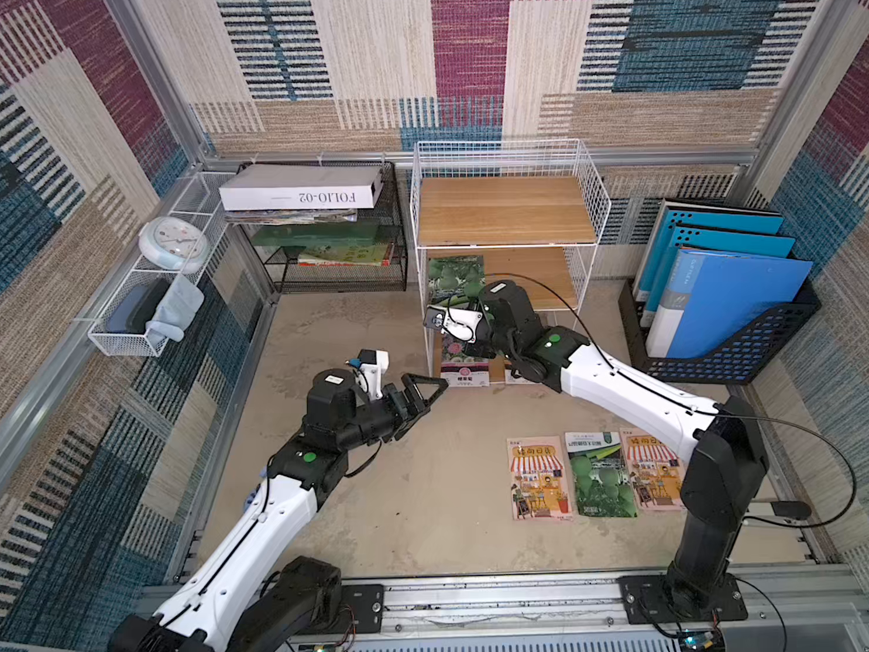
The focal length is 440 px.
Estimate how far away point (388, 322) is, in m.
1.17
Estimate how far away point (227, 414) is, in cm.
104.6
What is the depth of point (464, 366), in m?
1.05
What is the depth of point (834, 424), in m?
0.81
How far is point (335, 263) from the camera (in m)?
1.00
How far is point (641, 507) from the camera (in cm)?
85.5
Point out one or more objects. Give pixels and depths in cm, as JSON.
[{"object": "green book in tray", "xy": [319, 234], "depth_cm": 97.1}, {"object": "black file holder", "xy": [732, 361], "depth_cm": 95.8}, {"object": "white folio box", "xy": [361, 184], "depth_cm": 80.3}, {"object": "red green book", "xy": [349, 254], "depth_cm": 102.3}]
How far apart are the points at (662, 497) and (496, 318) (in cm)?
53.9
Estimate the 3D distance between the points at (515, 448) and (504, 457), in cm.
3.3
